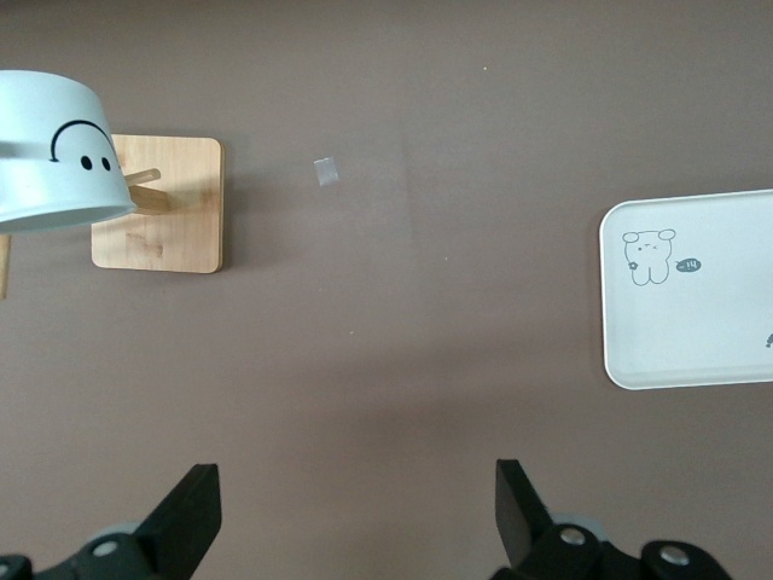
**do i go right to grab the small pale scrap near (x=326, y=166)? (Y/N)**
N.

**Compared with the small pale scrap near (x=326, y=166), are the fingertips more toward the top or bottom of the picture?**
Bottom.

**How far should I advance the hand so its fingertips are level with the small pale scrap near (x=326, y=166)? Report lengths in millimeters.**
407

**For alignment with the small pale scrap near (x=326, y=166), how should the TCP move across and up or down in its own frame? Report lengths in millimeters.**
66 left / 180 up

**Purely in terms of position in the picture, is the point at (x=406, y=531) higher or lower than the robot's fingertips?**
Lower.

